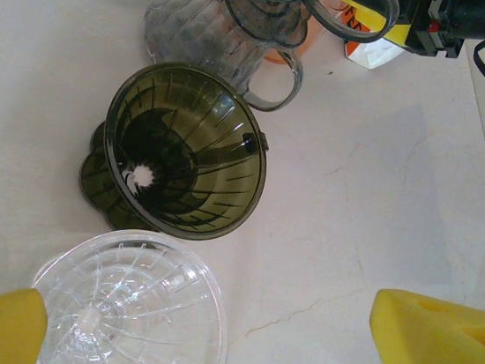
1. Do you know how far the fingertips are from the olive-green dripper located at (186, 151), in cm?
17.2
